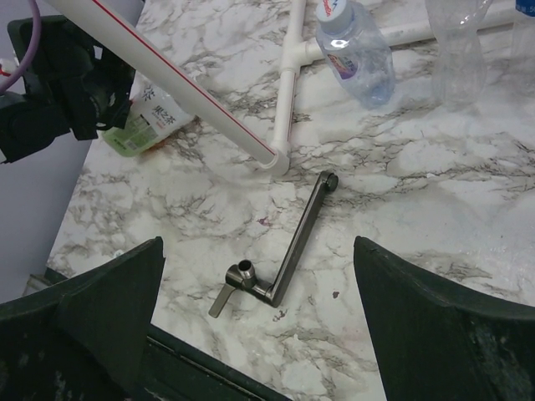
A mislabeled point sits on the labelled bottle at pixel x=522, y=50 although it was supposed to mark the white cap at pixel x=333, y=12. Is the mistake an offset to the right or left?
A: right
B: left
A
Which way must the camera pan, right or left, for the labelled bottle at pixel x=522, y=50 to arrive at the middle of the frame?
A: right
B: left
A
